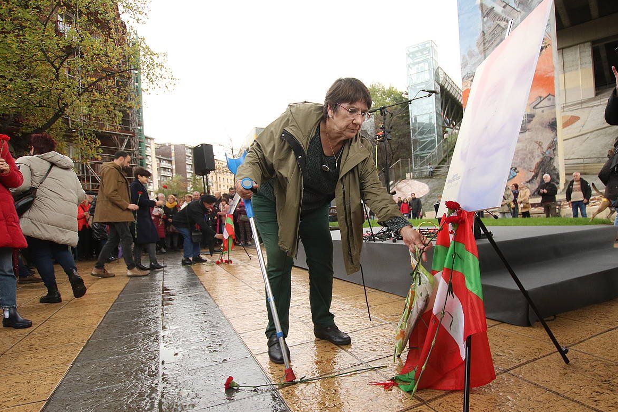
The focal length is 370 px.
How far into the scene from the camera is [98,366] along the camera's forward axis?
247cm

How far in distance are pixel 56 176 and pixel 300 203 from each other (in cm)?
360

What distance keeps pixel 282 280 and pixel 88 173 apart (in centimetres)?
2988

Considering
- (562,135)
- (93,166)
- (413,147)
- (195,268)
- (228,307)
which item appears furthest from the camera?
(413,147)

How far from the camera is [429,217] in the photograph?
23.9 m

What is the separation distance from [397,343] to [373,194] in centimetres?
88

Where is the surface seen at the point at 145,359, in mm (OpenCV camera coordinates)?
(-1127, 1061, 2528)

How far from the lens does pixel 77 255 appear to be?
1018cm

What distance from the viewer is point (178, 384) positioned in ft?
6.96

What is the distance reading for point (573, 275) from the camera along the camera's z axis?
2.97 metres

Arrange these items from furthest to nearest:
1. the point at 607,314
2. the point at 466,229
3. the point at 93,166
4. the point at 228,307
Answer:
1. the point at 93,166
2. the point at 228,307
3. the point at 607,314
4. the point at 466,229

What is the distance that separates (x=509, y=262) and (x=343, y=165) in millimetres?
2057

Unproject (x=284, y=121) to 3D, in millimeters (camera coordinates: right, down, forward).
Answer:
(-164, -555, 2405)

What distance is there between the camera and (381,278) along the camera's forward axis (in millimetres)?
4202

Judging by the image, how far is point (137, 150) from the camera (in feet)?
102

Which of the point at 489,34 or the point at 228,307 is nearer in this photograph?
the point at 228,307

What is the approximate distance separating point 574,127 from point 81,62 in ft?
73.5

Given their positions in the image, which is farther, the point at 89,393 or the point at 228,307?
the point at 228,307

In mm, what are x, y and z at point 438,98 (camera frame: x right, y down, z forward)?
(12951, -10722, 36581)

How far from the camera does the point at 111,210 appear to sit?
5.88 metres

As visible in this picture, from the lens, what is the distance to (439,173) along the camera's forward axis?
98.4 ft

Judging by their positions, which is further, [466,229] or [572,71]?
[572,71]

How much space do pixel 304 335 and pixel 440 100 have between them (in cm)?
4000
